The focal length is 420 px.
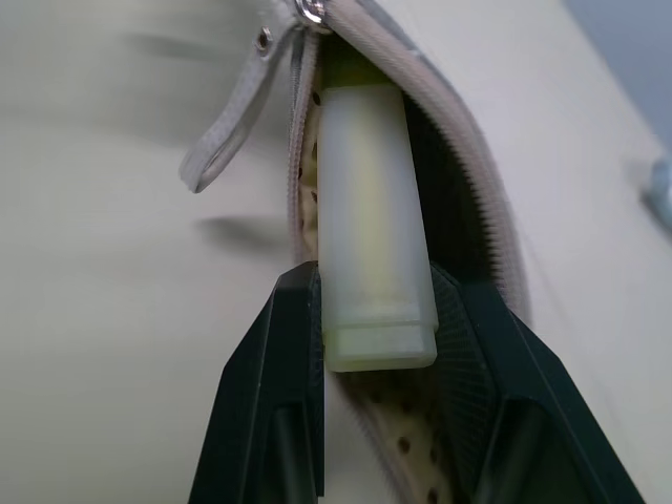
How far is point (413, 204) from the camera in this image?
0.09 m

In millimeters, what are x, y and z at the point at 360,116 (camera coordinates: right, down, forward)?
(7, -34, 102)

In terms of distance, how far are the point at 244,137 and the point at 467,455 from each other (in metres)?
0.10

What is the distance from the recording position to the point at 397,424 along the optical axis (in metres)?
0.09

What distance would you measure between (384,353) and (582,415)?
1.27 inches

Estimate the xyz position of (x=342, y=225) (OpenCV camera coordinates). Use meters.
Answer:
(0.003, -0.006, 0.091)

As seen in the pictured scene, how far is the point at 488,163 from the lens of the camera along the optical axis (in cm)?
8.6

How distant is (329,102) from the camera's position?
0.11m

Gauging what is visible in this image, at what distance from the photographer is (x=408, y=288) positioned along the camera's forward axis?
8.2 centimetres

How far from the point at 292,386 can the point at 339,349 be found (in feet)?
0.07

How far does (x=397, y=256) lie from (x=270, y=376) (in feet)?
0.12

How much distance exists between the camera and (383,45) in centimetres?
8.8

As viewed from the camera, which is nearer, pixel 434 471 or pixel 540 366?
pixel 540 366

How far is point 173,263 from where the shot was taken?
0.14 metres

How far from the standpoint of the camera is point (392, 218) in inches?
3.52

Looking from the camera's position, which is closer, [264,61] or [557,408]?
[557,408]

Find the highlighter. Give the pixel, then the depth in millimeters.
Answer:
(370,221), 89 millimeters

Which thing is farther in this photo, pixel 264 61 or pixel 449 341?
pixel 264 61
